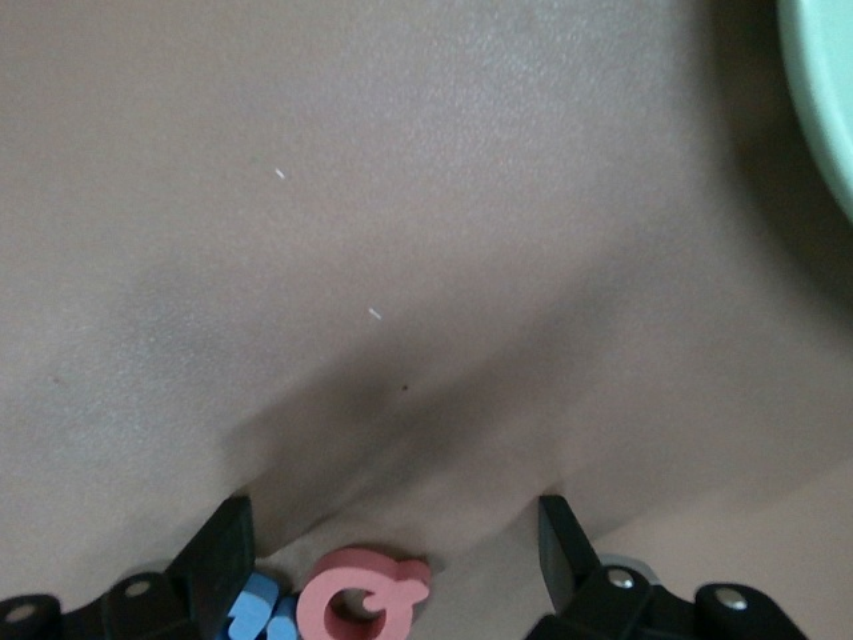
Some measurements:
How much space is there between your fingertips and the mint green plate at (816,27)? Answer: 15.8 cm
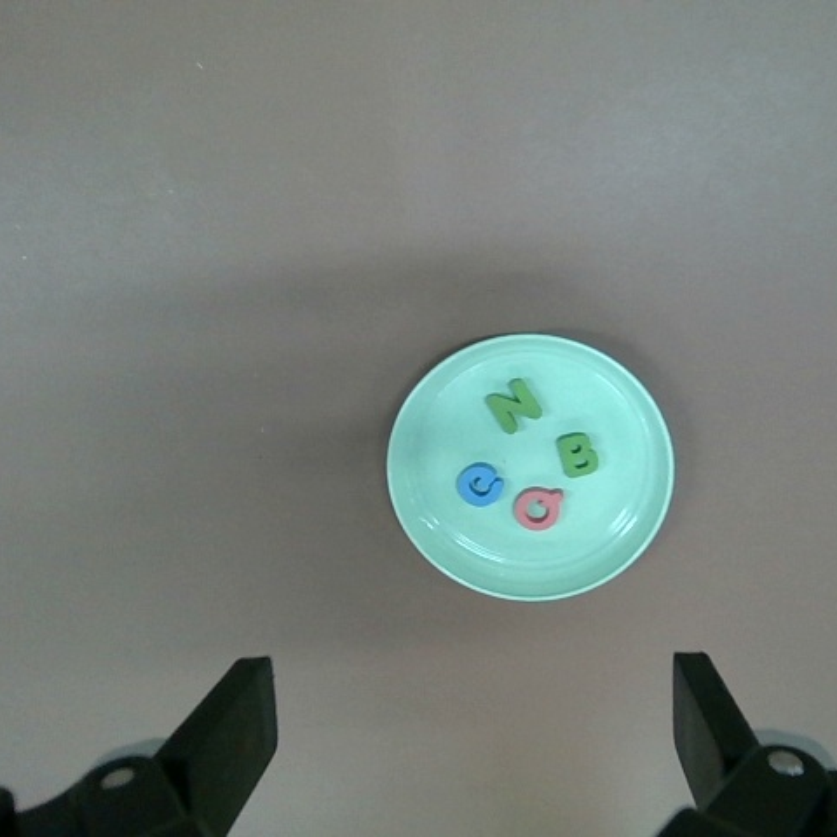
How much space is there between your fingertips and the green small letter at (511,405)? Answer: 31.9 cm
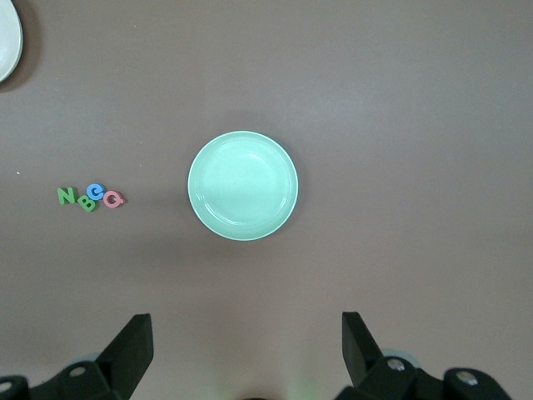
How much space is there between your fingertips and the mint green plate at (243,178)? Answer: 44.7 cm
